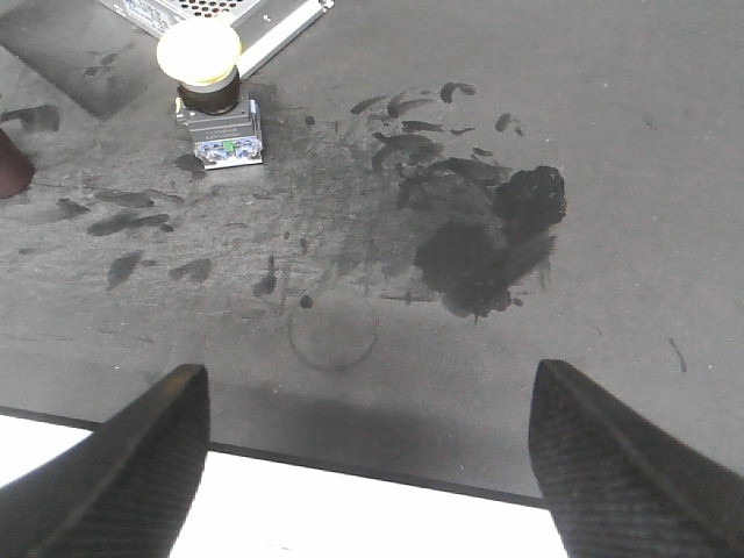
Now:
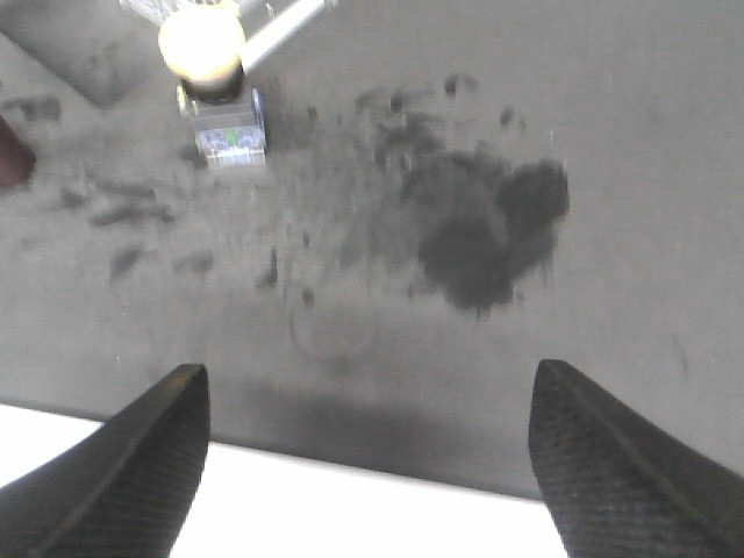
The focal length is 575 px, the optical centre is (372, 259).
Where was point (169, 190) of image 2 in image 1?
[167, 200]
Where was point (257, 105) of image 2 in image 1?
[255, 115]
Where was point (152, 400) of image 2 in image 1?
on the gripper
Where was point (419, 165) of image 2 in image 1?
[416, 173]
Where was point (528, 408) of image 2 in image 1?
[527, 413]
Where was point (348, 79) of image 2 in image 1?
[344, 89]
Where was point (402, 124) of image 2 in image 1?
[399, 133]
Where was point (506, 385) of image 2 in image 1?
[505, 390]
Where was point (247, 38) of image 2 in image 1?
[243, 49]
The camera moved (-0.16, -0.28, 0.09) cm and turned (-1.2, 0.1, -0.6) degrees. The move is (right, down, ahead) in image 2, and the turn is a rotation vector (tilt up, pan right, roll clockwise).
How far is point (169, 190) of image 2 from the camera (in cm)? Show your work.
Match in image 1: (167, 200)
Lens distortion: small
With the camera's turn undone = (167, 200) rotated by (1.2, -0.1, 0.6) degrees = (166, 186)
Disparity in y = 186 - 190 = -4 px, too small to triangulate
Depth ≈ 32.1 cm
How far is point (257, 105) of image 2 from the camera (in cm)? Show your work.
Match in image 1: (255, 115)
Lens distortion: small
With the camera's turn undone = (255, 115) rotated by (1.2, -0.1, 0.6) degrees = (255, 101)
Disparity in y = 101 - 105 = -4 px, too small to triangulate
Depth ≈ 31.4 cm
